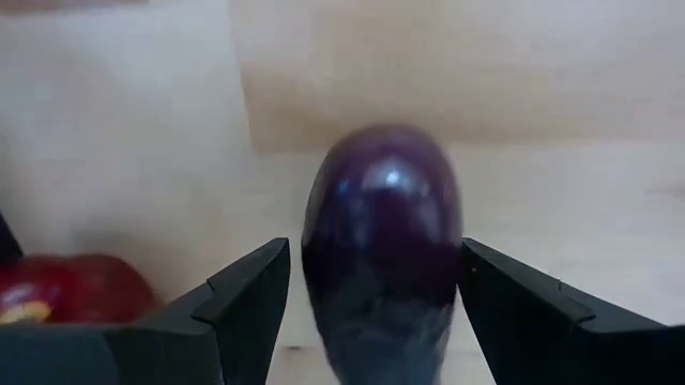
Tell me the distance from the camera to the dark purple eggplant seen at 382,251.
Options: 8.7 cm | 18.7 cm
8.7 cm
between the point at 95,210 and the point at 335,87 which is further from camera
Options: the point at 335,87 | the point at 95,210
the point at 95,210
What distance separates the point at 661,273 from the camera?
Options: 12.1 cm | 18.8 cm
12.1 cm
